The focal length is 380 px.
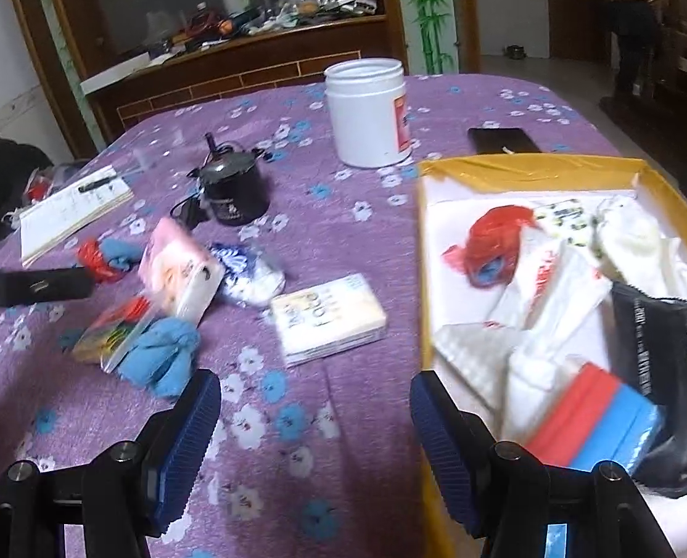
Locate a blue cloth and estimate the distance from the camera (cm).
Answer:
(164, 354), 20.4 cm

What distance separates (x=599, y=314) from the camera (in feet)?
0.68

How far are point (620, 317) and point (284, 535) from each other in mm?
219

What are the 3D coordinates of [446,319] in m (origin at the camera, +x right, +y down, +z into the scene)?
(0.066, 0.026, 0.236)

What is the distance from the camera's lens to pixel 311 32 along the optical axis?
40.31 inches

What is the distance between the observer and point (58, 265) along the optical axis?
36.2cm

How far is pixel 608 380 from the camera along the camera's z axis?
0.13 metres

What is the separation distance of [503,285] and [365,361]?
109 millimetres

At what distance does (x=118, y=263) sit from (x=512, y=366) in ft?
1.11

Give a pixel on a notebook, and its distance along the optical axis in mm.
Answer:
[74,212], 448 mm

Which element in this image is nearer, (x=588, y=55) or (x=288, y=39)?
(x=288, y=39)

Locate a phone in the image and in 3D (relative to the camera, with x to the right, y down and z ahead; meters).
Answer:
(503,139), at (0.194, -0.165, 0.405)

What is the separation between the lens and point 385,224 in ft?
1.04

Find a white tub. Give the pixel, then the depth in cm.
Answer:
[367, 113], 35.7 cm

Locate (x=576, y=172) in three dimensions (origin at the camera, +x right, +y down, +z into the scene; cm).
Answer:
(21.5, -9.5, 28.9)

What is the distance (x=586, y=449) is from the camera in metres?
0.12

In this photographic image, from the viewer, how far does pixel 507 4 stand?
3206 mm

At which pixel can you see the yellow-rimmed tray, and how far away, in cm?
[536, 166], 29.5 cm

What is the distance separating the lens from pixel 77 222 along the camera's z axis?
0.41 m

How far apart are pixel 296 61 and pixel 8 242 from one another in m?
1.01

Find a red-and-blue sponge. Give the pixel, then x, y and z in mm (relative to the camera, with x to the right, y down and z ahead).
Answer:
[598,425], at (105, 59, 120)

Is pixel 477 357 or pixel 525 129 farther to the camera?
pixel 525 129

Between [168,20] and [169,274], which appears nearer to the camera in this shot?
[169,274]
